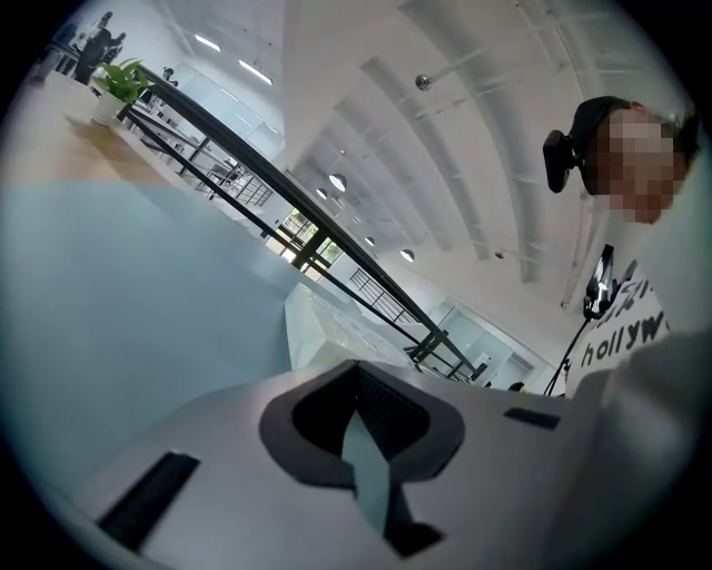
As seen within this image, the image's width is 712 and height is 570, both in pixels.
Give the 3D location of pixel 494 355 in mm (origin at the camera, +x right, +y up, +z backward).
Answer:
(3843, -2059, -3736)

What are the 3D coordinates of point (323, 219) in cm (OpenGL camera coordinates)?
(-16.1, 29.6, -76.3)

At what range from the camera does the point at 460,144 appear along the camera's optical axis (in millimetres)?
2000

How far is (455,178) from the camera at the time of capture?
2636 millimetres

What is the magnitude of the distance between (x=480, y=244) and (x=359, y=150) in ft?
11.869

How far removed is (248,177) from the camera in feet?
13.253

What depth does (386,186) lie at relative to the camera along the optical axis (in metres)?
3.925

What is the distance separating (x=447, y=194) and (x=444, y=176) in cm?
44.8

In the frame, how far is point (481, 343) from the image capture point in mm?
4126

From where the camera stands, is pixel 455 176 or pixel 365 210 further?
pixel 365 210

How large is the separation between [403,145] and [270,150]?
10.478 feet

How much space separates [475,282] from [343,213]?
4.903 meters

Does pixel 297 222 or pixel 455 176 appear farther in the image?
pixel 297 222

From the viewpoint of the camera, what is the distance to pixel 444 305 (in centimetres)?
490.1

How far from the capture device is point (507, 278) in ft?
11.108

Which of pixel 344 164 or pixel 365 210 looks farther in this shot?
pixel 365 210

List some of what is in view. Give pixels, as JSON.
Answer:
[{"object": "slab", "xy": [333, 324]}]

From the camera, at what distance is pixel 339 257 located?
7.563 meters
